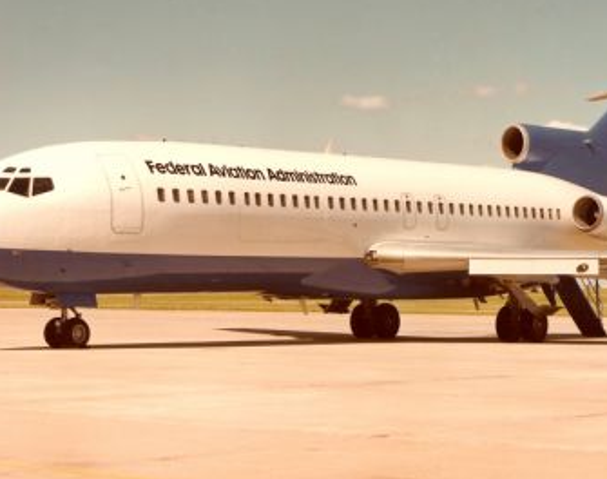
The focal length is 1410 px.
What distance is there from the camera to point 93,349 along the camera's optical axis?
26964mm

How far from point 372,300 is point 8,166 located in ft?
32.9

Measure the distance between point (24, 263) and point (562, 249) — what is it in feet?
57.5

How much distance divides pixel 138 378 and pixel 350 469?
9400 mm

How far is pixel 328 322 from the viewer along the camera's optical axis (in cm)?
4942

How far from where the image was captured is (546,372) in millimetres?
21504

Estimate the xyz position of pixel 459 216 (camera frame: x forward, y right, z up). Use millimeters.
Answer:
(35010, 3891, 563)

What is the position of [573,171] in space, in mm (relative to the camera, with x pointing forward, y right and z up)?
(39448, 7630, 1916)

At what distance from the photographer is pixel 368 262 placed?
105ft

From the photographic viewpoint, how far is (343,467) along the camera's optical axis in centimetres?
1072

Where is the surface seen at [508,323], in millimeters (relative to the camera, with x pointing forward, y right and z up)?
(33078, 4827, -1989)

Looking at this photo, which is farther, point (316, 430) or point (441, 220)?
point (441, 220)

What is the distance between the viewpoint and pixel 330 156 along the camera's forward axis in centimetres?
3231

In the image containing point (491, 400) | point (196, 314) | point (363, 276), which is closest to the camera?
point (491, 400)

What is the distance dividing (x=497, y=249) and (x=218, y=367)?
1556cm

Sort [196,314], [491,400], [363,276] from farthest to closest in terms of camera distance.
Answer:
[196,314] > [363,276] > [491,400]

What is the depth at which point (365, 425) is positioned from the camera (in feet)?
44.8

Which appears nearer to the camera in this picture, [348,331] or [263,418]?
[263,418]

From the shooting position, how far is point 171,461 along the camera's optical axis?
1097 centimetres

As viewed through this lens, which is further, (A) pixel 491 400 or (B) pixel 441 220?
(B) pixel 441 220

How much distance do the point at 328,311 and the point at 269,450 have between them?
2243 centimetres

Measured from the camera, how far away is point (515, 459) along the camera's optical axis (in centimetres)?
1111

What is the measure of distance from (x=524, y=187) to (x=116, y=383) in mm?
20833
